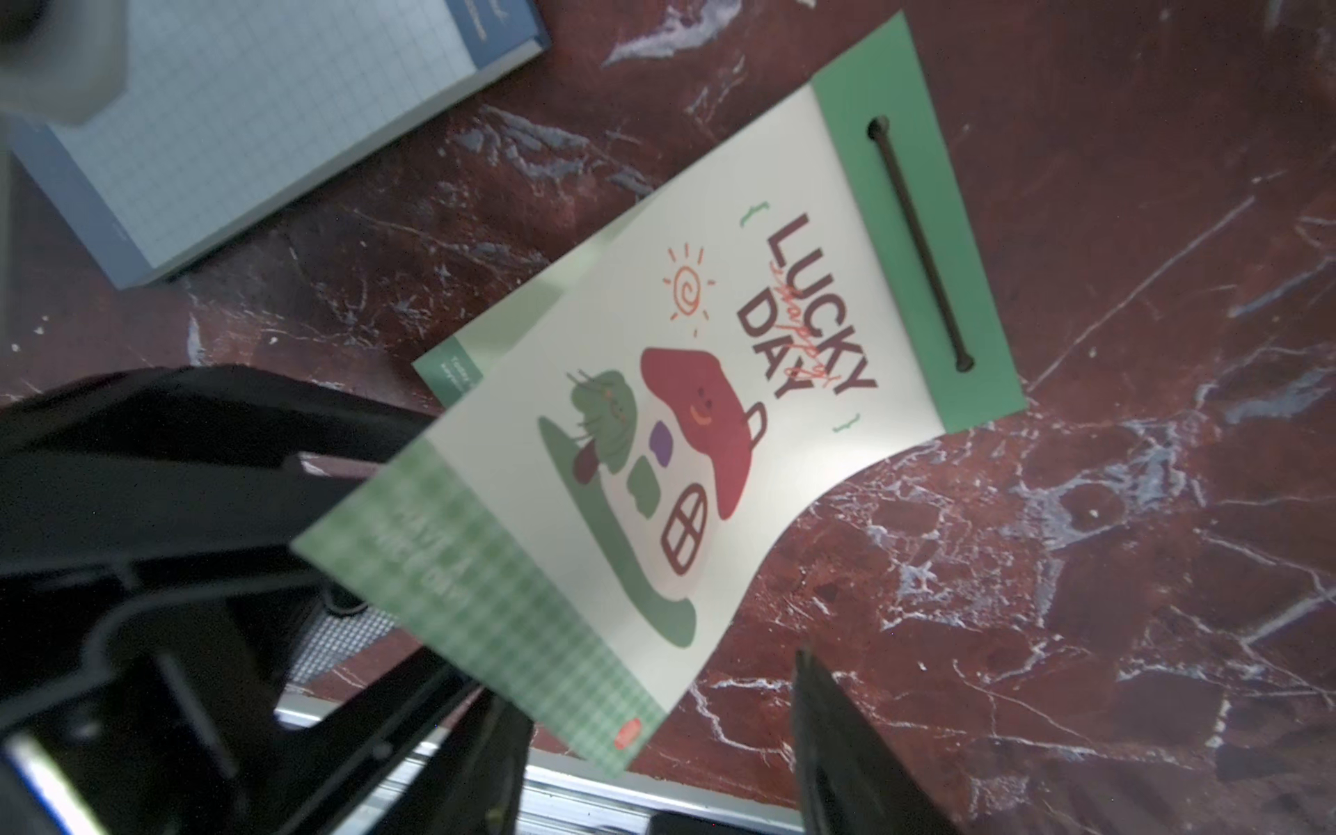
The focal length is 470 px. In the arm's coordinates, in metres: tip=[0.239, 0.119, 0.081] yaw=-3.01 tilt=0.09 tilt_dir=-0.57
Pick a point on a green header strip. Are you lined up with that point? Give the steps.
Green header strip: at (870, 85)
Where the gripper would land: (675, 476)
Offset right in the picture ≈ 0.040 m
Offset up in the picture ≈ 0.104 m
Picture right, in the arm's axes = (cos(yaw), sin(yaw)) = (cos(-3.01), sin(-3.01)) = (-0.991, -0.131)
Picture up, in the arm's axes = (-sin(yaw), cos(yaw)) = (0.131, -0.991)
Move = offset right × picture right + offset up × picture up = 0.040 × (-0.991, -0.131) + 0.104 × (0.131, -0.991) = (-0.026, -0.108) m
Target = tip + move = (0.239, 0.119) + (-0.026, -0.108) = (0.213, 0.011) m
Distance to move = √((-0.026)² + (-0.108)²) = 0.111 m
Lined up (within 0.02 m)? 0.111 ≥ 0.02, so no
